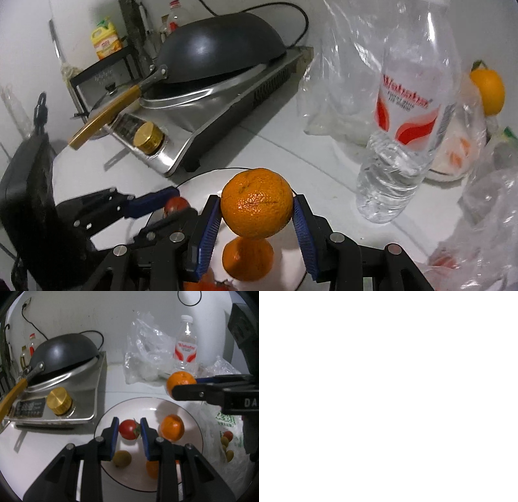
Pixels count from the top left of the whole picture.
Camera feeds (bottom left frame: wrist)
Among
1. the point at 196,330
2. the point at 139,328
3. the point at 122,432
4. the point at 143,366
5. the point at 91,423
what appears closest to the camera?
the point at 122,432

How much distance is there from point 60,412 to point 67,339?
24.0 cm

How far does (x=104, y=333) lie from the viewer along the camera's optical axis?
423 millimetres

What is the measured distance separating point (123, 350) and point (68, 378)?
1.246ft

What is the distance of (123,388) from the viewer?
308 mm

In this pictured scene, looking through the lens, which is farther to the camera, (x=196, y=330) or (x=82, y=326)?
(x=196, y=330)

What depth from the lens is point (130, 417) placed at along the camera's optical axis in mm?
194

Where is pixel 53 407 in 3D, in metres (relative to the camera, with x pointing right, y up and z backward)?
(-0.101, -0.015, -0.105)

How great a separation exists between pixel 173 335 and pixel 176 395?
0.53 metres

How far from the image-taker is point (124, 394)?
281mm

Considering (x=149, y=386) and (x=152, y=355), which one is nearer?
(x=152, y=355)

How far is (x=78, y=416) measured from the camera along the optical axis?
125 millimetres

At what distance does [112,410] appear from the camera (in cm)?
18.2

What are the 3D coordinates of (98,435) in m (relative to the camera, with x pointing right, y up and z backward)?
(-0.045, -0.060, -0.140)

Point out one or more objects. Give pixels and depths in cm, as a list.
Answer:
- red tomato (129, 429): 10.5 cm
- white plate (191, 419): 15.7 cm

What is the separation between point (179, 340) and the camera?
0.576 feet

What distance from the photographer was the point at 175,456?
0.06 meters

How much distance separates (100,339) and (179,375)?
18.36 inches
